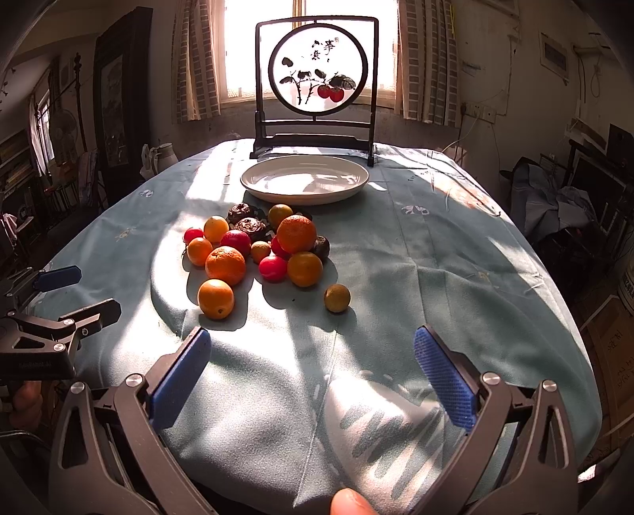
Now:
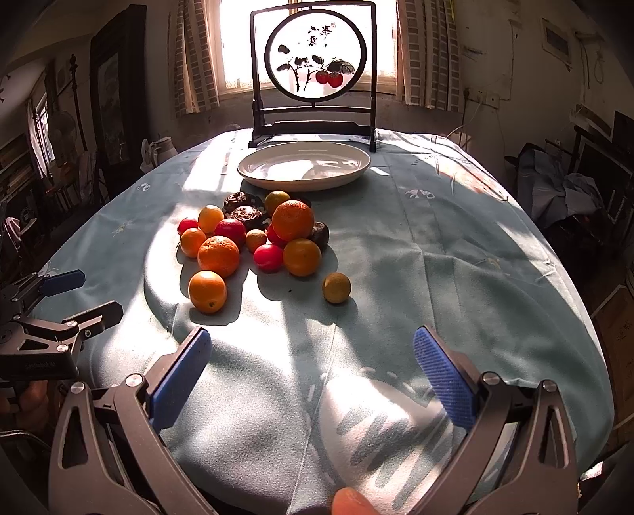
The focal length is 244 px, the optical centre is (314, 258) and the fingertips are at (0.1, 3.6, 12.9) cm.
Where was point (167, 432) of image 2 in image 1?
[174, 430]
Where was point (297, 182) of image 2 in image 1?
[299, 196]
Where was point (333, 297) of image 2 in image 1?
[334, 307]
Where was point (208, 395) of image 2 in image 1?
[219, 395]
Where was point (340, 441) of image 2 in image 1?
[343, 435]
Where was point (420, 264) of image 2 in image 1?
[414, 277]
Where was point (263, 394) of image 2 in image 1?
[272, 394]
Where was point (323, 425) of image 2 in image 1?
[327, 420]
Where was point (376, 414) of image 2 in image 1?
[374, 410]
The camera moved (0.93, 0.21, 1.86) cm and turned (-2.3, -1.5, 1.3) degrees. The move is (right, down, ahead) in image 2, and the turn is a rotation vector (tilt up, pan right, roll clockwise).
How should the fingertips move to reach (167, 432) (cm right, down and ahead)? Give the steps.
In image 1: (174, 430)
Lens distortion: too large to triangulate
Depth: about 11.3 cm
Right of the camera: about -10.2 cm
Down from the camera: about 12.0 cm
Offset = (right, down, depth) - fingertips = (-10.2, 12.0, 11.3) - (0.1, 3.6, 12.9) = (-10.3, 8.4, -1.6) cm
Between the fingers? no
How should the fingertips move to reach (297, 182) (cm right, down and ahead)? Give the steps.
In image 1: (299, 196)
Lens distortion: small
With the camera's turn undone = (299, 196) rotated by (2.3, 1.5, -1.3) degrees = (304, 186)
Shift in x = 304 - 297 = 7 px, too small to triangulate
Depth: about 35.1 cm
Right of the camera: about -2.4 cm
Down from the camera: about -11.3 cm
Offset = (right, down, depth) - fingertips = (-2.4, -11.3, 35.1) - (0.1, 3.6, 12.9) = (-2.5, -14.9, 22.2) cm
Between the fingers? no
